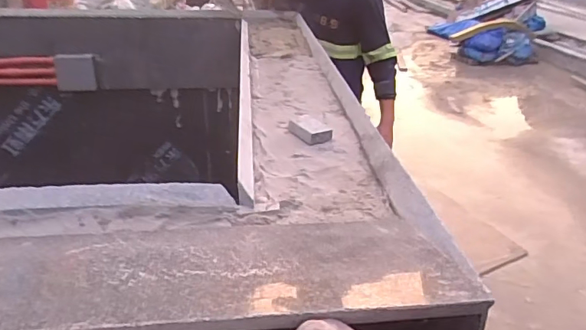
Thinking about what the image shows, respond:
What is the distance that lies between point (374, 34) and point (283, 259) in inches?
52.81

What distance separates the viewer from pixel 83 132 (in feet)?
5.678

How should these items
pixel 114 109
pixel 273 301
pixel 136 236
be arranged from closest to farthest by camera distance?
1. pixel 273 301
2. pixel 136 236
3. pixel 114 109

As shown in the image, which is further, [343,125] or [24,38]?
[24,38]

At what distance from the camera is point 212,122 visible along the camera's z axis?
5.760ft

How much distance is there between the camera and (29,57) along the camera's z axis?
1572 millimetres

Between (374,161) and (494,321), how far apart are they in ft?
5.227

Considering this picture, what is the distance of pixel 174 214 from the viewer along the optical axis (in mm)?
554

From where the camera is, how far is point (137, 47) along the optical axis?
1572 mm

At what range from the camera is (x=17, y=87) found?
63.69 inches

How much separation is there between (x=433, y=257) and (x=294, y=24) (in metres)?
1.330

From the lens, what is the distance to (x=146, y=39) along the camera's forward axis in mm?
1565

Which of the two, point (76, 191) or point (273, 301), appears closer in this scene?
point (273, 301)

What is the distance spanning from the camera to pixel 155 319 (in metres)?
0.324

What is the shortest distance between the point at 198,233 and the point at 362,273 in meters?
0.195

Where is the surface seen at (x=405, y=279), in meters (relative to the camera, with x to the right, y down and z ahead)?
(0.088, 0.089, 0.375)

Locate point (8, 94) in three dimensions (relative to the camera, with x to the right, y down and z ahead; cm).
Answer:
(-96.1, -24.2, 162.8)

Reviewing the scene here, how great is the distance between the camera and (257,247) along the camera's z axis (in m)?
0.459

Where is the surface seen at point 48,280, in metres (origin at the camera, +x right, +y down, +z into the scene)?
(-0.195, 0.091, 0.394)

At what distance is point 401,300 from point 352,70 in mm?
1506

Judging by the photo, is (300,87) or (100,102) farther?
(100,102)

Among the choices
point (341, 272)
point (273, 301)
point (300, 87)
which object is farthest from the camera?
point (300, 87)

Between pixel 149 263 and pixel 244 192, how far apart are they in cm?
17.6
